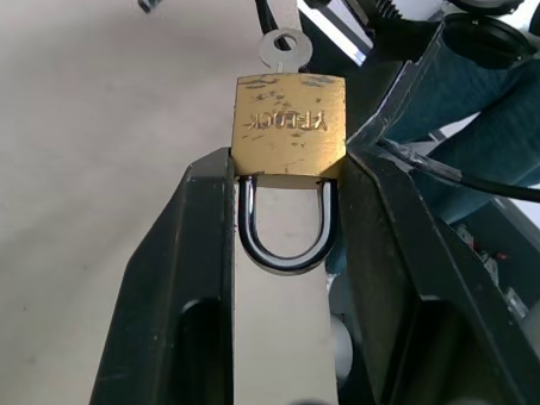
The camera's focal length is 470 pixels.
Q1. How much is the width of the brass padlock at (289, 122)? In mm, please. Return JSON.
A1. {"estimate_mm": 23}

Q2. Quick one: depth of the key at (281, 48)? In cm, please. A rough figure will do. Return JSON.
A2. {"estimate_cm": 12}

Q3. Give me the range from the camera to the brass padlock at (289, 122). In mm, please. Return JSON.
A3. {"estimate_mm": 97}

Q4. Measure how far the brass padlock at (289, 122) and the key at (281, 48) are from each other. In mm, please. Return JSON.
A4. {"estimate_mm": 26}

